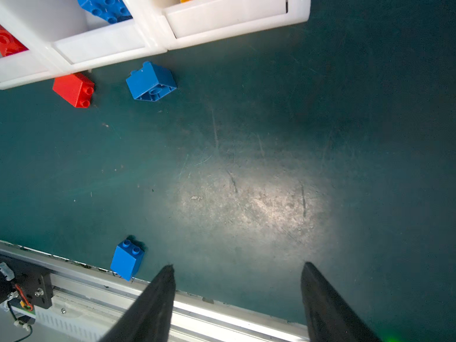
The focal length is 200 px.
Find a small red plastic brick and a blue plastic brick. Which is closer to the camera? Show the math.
Small red plastic brick: pixel (72, 86), depth ≈ 22.7 cm
Blue plastic brick: pixel (151, 82), depth ≈ 18.3 cm
Comparison: 18.3 < 22.7
Answer: blue plastic brick
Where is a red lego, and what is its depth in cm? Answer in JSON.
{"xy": [10, 45], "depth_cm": 21.6}
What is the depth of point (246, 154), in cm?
20.3
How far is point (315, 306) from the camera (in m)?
0.07
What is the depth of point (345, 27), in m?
0.16
